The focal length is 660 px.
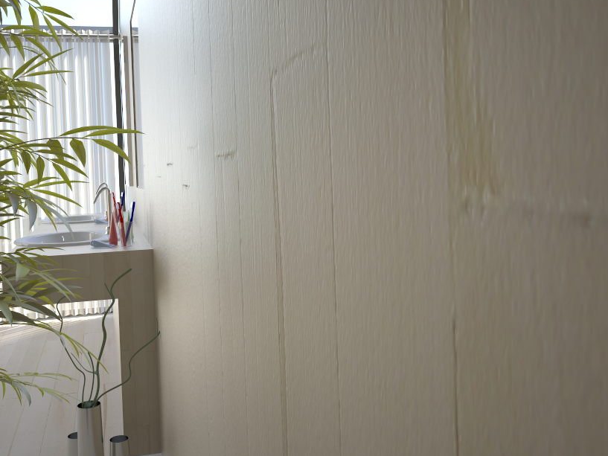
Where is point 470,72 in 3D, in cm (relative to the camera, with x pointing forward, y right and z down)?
(32, 8, -8)

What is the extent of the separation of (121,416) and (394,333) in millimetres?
2592

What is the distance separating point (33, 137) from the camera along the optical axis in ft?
15.1

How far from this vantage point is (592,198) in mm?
250

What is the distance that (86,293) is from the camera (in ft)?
7.88

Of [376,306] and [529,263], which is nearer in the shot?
[529,263]

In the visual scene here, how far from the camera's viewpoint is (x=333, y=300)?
1.76 feet

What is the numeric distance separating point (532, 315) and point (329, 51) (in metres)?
0.29

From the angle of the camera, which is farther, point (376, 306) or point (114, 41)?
point (114, 41)

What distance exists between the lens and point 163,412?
233cm

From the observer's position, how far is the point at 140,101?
286cm

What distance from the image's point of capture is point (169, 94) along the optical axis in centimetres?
165

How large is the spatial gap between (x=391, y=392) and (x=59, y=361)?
368cm

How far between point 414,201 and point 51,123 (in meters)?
4.72

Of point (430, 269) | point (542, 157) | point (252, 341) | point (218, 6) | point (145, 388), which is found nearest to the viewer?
point (542, 157)

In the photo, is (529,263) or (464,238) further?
(464,238)

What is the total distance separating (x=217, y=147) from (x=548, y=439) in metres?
0.79

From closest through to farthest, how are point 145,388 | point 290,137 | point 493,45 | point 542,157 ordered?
point 542,157, point 493,45, point 290,137, point 145,388

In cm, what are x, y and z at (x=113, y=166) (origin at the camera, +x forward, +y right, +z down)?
(476, -140, -45)

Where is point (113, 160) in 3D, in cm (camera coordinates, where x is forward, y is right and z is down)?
(475, -140, -49)

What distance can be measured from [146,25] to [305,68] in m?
1.85

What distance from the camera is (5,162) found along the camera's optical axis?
1.31 m

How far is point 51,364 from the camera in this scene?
3.69 metres
